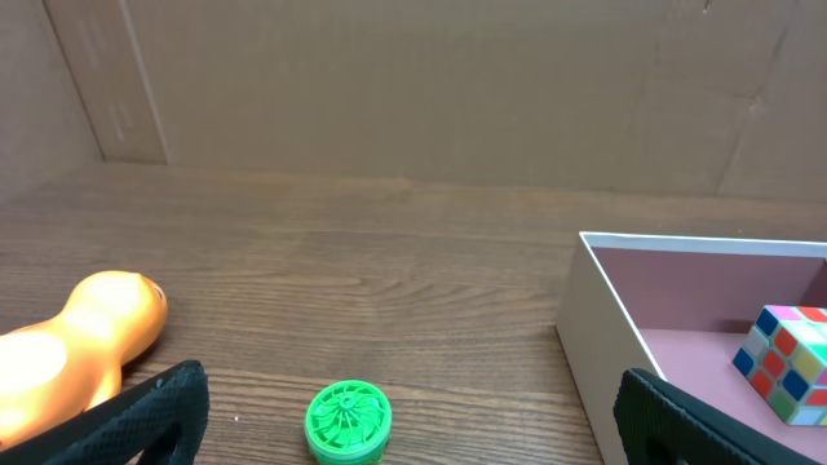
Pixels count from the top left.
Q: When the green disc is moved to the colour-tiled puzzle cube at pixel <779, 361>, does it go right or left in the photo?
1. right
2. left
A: 1
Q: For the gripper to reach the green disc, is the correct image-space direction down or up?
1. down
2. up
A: 1
